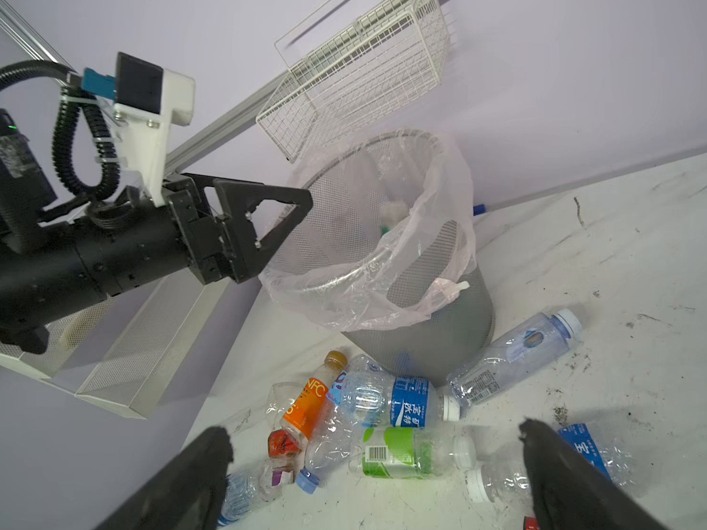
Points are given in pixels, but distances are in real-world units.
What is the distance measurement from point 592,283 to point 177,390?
0.889m

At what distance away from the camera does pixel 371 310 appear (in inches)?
12.37

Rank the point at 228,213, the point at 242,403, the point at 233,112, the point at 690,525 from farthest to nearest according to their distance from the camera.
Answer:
the point at 242,403 → the point at 233,112 → the point at 690,525 → the point at 228,213

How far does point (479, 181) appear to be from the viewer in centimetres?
64.5

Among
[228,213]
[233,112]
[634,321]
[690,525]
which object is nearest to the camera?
[228,213]

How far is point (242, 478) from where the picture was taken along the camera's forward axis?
0.518 meters

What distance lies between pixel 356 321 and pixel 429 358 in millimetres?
160

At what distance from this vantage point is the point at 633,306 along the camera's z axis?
39.8cm

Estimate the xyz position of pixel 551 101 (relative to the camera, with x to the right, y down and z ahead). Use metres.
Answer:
(0.330, -0.254, 0.504)

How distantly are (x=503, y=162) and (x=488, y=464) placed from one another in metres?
0.485

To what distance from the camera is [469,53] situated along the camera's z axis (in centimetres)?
48.9

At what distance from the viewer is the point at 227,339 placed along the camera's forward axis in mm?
920

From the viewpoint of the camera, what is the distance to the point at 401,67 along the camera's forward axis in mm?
523

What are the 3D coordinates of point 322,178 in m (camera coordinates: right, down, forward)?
(-0.047, -0.128, 0.503)

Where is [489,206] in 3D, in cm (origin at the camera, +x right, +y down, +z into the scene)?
(29.8, -12.1, 67.8)

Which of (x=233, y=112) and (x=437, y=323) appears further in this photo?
(x=233, y=112)

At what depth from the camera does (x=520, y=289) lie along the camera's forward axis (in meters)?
0.503

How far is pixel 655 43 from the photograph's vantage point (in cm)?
41.6

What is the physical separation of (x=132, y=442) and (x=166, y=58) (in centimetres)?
74.1

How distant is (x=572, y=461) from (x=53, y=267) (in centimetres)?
27.4

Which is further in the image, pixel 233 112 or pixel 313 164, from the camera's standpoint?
pixel 233 112

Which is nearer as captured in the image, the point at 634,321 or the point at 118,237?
the point at 118,237

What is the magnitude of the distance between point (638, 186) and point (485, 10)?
0.360 meters
